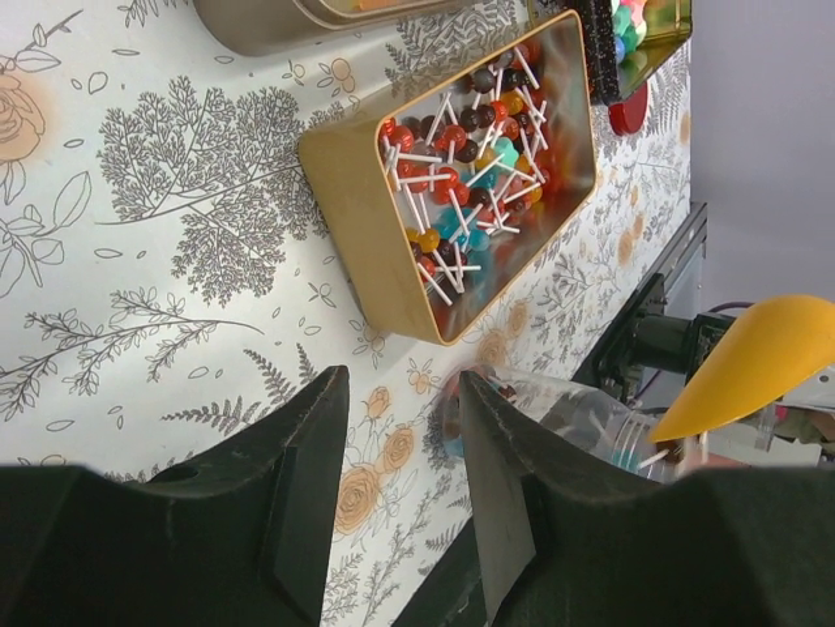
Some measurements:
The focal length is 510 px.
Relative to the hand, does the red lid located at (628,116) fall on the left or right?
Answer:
right
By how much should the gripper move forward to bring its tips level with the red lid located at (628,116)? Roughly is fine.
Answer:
about 36cm
